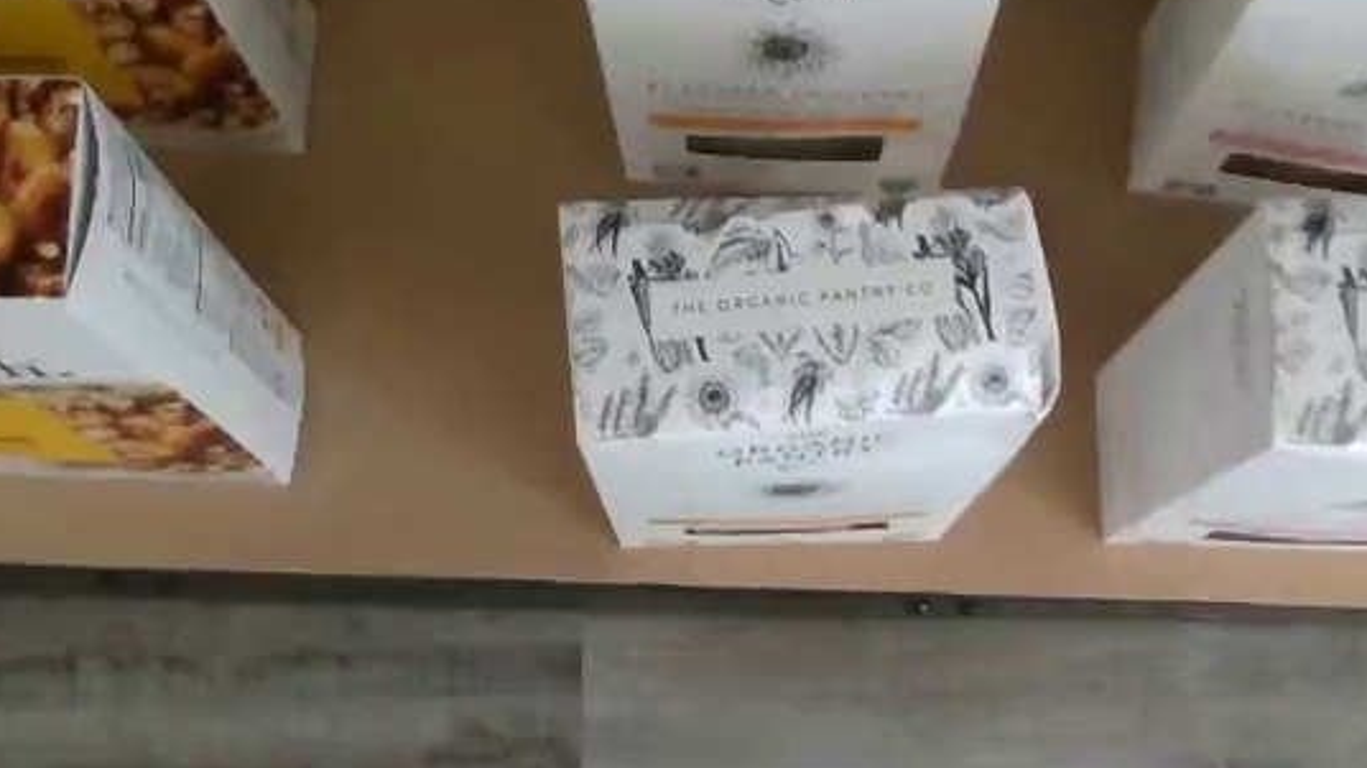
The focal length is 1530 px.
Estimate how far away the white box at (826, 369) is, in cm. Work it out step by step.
Actual size ≈ 12.3 cm
Endpoints: (576, 376), (1060, 363)
Apparent size = √((1060 − 576)² + (376 − 363)²) = 484 px
Depth = focal length × actual size ÷ apparent size = 1530 × 12.3 ÷ 484 = 38.9 cm
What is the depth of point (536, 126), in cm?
59.2
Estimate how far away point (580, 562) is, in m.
0.57
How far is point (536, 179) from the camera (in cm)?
58.7
